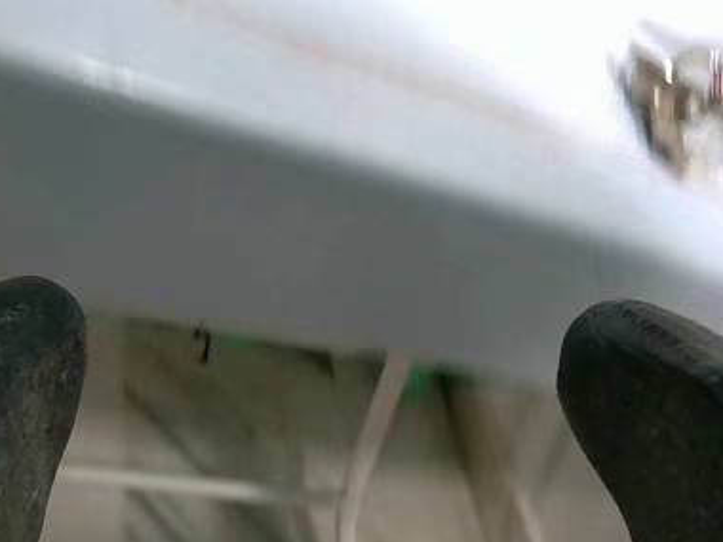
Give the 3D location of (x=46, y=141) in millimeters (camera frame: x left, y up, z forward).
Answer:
(45, 18, 104)

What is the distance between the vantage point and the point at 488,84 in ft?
0.537

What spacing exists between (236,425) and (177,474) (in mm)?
107

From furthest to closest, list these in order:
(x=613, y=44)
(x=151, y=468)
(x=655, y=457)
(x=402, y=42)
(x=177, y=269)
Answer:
(x=151, y=468) > (x=613, y=44) > (x=402, y=42) > (x=177, y=269) > (x=655, y=457)

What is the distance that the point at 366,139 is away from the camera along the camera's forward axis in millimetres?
124

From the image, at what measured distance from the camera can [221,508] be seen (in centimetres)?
87.5

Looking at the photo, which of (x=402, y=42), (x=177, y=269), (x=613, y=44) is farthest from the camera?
(x=613, y=44)

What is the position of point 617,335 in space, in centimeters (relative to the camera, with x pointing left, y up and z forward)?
(-3.0, -0.8, 9.4)

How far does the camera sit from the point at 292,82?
0.412 feet

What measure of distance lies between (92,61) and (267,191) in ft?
0.107

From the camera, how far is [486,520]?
103.1 centimetres

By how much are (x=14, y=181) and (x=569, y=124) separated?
0.378 ft

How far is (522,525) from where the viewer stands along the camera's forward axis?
0.981m

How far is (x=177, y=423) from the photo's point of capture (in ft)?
2.997

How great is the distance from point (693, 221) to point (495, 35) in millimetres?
63

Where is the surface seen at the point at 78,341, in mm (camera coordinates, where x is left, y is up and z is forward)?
(35, -9, 93)

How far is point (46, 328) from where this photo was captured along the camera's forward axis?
0.270 feet

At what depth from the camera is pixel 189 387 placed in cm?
95.5

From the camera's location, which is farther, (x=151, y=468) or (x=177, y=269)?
(x=151, y=468)

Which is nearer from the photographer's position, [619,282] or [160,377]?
[619,282]

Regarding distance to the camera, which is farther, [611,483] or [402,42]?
[402,42]

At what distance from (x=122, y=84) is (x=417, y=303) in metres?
0.066

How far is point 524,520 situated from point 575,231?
2.987 ft
